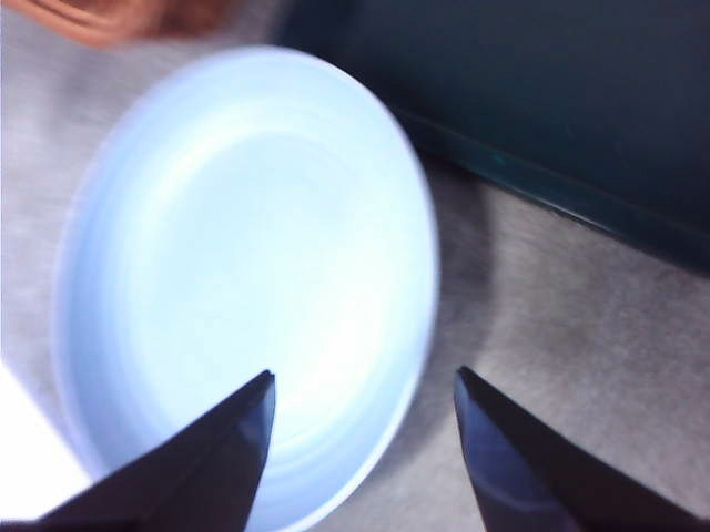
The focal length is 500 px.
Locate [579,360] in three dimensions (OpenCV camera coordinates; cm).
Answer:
(6.9, 3.1, 16.1)

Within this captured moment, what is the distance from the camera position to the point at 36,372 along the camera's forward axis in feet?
0.976

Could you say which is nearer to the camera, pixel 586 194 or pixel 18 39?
pixel 586 194

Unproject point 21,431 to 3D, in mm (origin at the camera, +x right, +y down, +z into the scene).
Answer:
(-203, 99, 297)

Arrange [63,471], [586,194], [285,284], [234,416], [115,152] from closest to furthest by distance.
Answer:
1. [234,416]
2. [586,194]
3. [285,284]
4. [115,152]
5. [63,471]

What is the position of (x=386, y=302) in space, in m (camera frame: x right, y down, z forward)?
(0.009, 0.015, 0.195)

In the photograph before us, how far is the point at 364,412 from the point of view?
189mm

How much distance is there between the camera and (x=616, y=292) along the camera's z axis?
159mm

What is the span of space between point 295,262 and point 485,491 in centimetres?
13.9

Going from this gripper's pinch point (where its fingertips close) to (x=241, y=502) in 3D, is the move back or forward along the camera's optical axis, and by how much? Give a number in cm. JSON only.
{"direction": "back", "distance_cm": 2.5}

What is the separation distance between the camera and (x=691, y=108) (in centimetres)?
15.5

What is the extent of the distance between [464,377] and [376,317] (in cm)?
8.4

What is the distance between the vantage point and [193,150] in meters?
0.246

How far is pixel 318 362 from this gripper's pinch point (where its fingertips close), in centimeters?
8.5

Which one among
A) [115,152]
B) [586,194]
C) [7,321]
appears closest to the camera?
[586,194]

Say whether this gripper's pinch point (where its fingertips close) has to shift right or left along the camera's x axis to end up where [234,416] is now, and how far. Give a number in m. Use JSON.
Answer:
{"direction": "left", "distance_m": 0.025}

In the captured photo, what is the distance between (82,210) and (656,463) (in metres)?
0.263

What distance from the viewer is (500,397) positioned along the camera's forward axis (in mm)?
103

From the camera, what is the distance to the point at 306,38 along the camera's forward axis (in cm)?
23.4

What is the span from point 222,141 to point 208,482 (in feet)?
0.628

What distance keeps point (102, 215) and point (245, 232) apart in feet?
0.262

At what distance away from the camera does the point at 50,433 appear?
0.285m

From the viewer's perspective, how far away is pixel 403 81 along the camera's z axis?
206 mm

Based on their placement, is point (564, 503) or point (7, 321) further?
point (7, 321)

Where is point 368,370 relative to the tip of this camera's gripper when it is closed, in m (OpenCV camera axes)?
(0.001, 0.012, 0.071)

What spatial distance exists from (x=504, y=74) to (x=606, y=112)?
40 millimetres

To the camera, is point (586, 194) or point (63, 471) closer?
point (586, 194)
